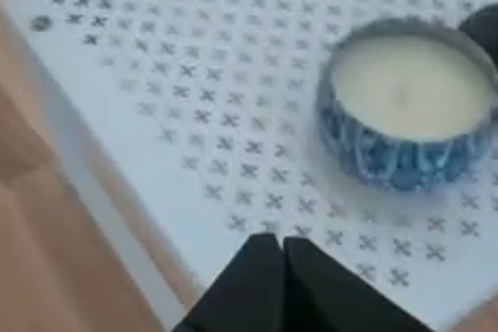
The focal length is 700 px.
- Can I get the width of the blue-patterned candle bowl?
(a) 2.3 inches (b) 1.2 inches (c) 0.7 inches (d) 4.1 inches
- (a) 2.3 inches
- distance the blue-patterned candle bowl seen at [407, 164] and the blue-patterned candle cup seen at [407, 103]
- 0.8 inches.
- Depth reading at the blue-patterned candle cup seen at [407, 103]?
(a) 5.0 inches (b) 9.0 inches
- (b) 9.0 inches
